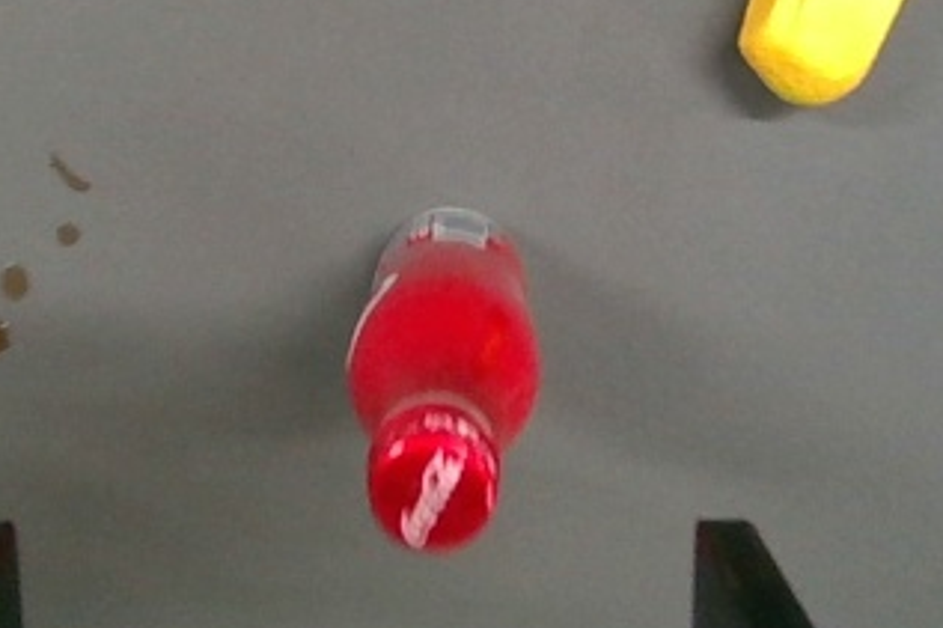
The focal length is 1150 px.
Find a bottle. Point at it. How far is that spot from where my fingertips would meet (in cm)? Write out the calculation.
Where the fingertips would meet: at (344, 543), depth: about 15.5 cm
Bottle: at (444, 355), depth: about 28.3 cm
Forward = object depth - fingertip depth = 28.3 - 15.5 = 12.8 cm
Right of the fingertips: about 1.7 cm
Down from the fingertips: about -0.3 cm
Straight-line distance = sqrt(forward^2 + right^2 + down^2) = sqrt(12.8^2 + 1.7^2 + (-0.3)^2) = 12.9 cm
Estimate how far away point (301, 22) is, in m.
0.41
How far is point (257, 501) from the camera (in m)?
0.43
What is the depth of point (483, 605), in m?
0.44
